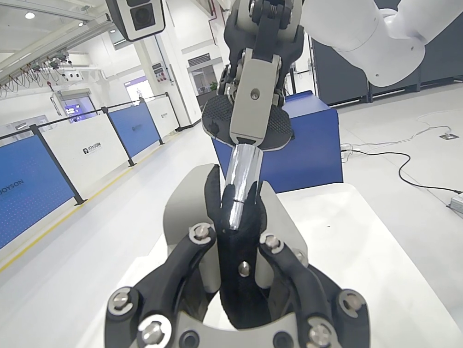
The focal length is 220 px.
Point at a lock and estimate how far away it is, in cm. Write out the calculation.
Location: (244, 164)
Edges: (231, 229), (250, 144)
Span in pixels = √((250 - 231)² + (229 - 144)²) = 87 px
Real span ≈ 5.0 cm
Distance from the camera = focal length · real span / span in pixels = 220 · 5.0 / 87 = 12.6 cm
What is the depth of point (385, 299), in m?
0.332
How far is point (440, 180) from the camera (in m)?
1.456
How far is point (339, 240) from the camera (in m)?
0.470
